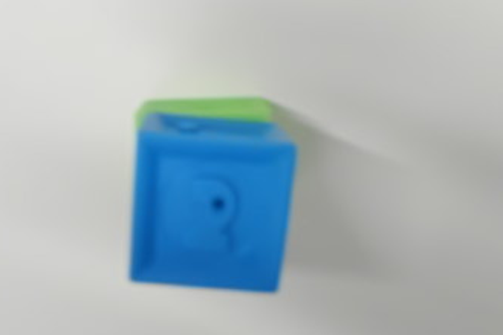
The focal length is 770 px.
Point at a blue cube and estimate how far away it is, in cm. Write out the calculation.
Position in the image: (213, 187)
Edge pixels: (134, 196), (289, 209)
Size in the image = √((289 - 134)² + (209 - 196)²) = 156 px
Physical size ≈ 5.3 cm
Distance from the camera = focal length × physical size / size in the image = 770 × 5.3 / 156 = 26.2 cm
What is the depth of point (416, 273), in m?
0.378
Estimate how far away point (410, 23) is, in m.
0.345
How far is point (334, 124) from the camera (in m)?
0.357
